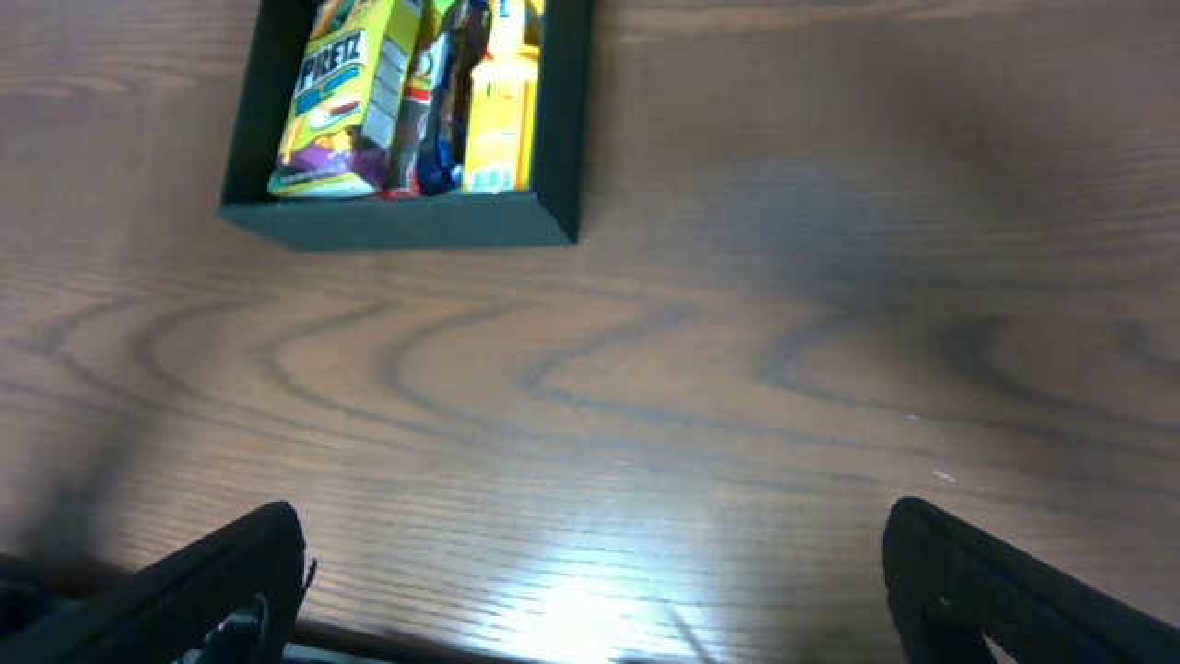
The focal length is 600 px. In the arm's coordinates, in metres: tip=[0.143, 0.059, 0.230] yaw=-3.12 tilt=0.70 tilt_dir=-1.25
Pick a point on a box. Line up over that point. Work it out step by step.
Box: pixel (522, 218)
Where the gripper would land: (694, 495)
Error right in the image ≈ -0.087 m
Error up in the image ≈ 0.151 m
Image right, in the arm's axes = (cos(yaw), sin(yaw)) = (cos(-3.12), sin(-3.12)) = (-1.000, -0.022)
Image up, in the arm's axes = (-sin(yaw), cos(yaw)) = (0.022, -1.000)
Move = error right · image right + error up · image up = -0.087 · (-1.000, -0.022) + 0.151 · (0.022, -1.000) = (0.090, -0.149) m
Goal = tip + move = (0.143, 0.059) + (0.090, -0.149) = (0.233, -0.090) m
Distance to move = √(0.090² + (-0.149)²) = 0.174 m
Lined up to begin with (within 0.02 m)? 0.174 ≥ 0.02, so no
